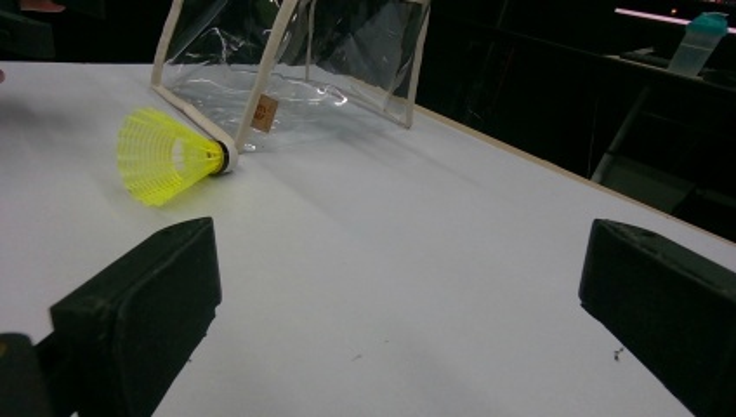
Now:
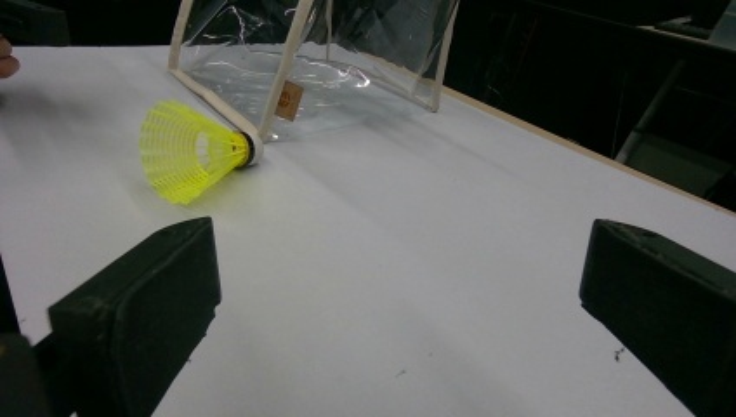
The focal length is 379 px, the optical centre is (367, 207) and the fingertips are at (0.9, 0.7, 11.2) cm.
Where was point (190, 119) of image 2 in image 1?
[167, 126]
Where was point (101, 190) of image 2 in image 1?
[78, 192]
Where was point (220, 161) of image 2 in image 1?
[195, 166]
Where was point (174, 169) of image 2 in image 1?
[150, 174]
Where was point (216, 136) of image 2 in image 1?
[190, 142]
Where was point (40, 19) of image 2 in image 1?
[27, 32]
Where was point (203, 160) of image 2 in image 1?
[179, 166]
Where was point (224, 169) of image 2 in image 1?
[199, 174]
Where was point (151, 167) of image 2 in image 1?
[127, 171]
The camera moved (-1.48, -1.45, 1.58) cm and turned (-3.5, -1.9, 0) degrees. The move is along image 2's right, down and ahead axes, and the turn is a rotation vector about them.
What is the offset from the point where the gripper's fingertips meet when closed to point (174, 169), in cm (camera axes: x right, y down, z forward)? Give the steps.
Same point in image 1: (150, 174)
Lens distortion: small
Corrected for the turn = (150, 174) rotated by (3.5, 1.9, 0) degrees = (165, 151)
Parallax in y = 151 - 169 = -18 px
Pixels from centre = 151 - 207 = -56 px
Depth = (focal length * move down - pixels from centre * move ahead) / parallax = (379 * (-1.45) - (-56) * 1.58) / (-18) = (-549.55 - (-88.48)) / (-18) = -461.07 / (-18) = 25.6 cm
Right of the camera = (x - centre x) * depth / focal length = (174 - 367) * 25.6 / 379 = -13.0 cm
Down from the camera = (y - centre y) * depth / focal length = (169 - 207) * 25.6 / 379 = -2.6 cm
From the fingertips = (right, down, depth) - fingertips = (-13.0, -2.6, 25.6) - (0.9, 0.7, 11.2) = (-13.9, -3.3, 14.4) cm
Between the fingers? no
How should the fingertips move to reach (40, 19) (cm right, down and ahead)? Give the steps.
Same point in image 1: (27, 32)
Lens distortion: small
Corrected for the turn = (27, 32) rotated by (3.5, 1.9, 0) degrees = (39, 9)
Parallax in y = 9 - 19 = -10 px
Pixels from centre = 9 - 207 = -198 px
Depth = (focal length * move down - pixels from centre * move ahead) / parallax = (379 * (-1.45) - (-198) * 1.58) / (-10) = (-549.55 - (-312.84)) / (-10) = -236.71 / (-10) = 23.7 cm
Right of the camera ~ -20.6 cm
Down from the camera ~ -11.9 cm
From the fingertips = (right, down, depth) - fingertips = (-20.6, -11.9, 23.7) - (0.9, 0.7, 11.2) = (-21.5, -12.6, 12.5) cm
Between the fingers? no
